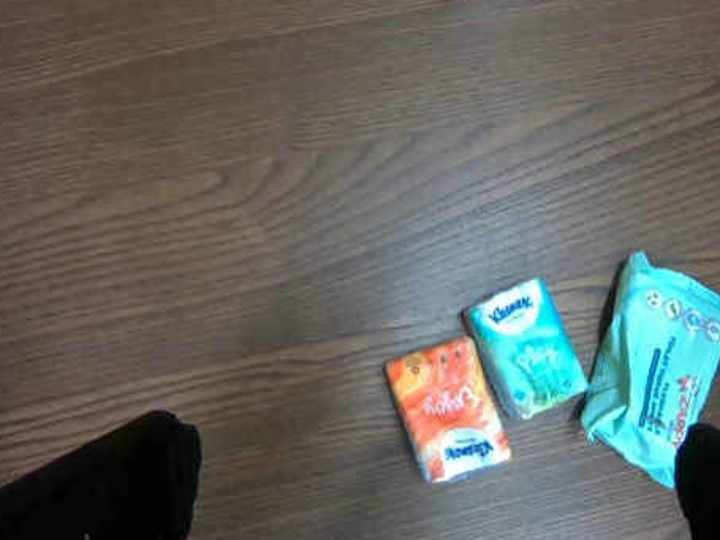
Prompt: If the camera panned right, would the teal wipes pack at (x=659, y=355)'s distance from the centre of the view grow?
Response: no

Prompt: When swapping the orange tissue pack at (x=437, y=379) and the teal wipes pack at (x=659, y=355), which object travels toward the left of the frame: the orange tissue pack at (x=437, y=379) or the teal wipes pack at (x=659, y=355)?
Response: the teal wipes pack

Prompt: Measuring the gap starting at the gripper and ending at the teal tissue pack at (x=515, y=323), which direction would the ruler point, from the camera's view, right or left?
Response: right

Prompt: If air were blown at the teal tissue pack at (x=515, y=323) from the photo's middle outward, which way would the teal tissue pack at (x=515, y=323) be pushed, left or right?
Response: right

